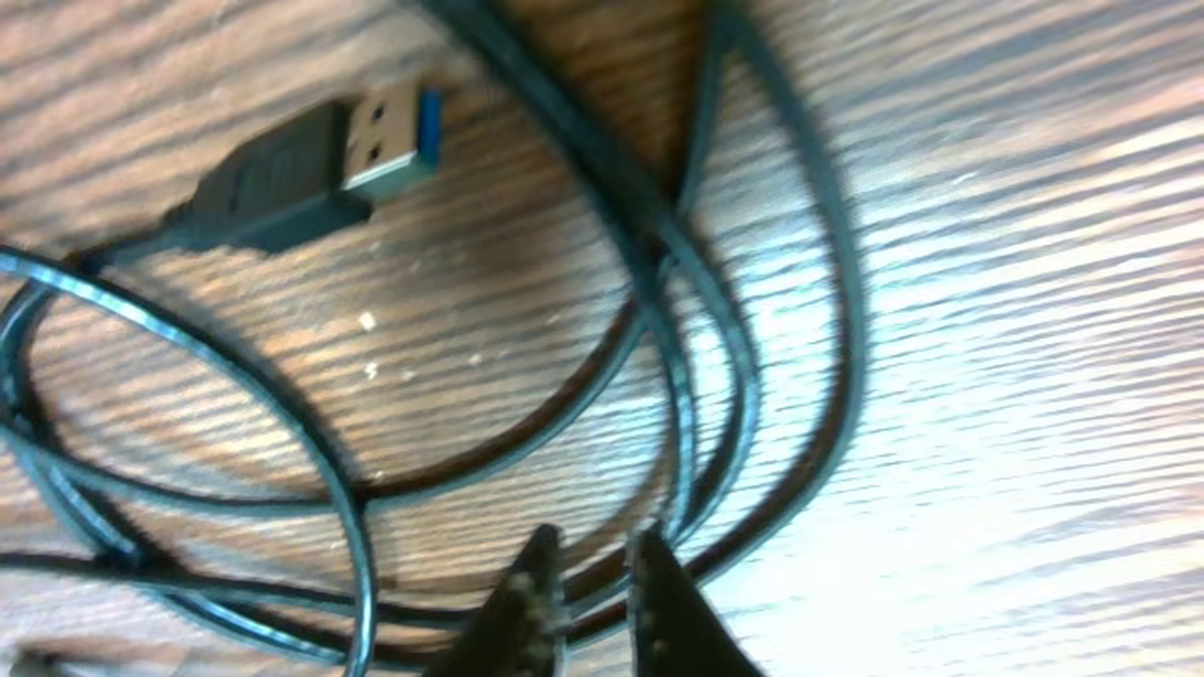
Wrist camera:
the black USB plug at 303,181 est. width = 1.5 centimetres
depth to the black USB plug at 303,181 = 7.9 centimetres
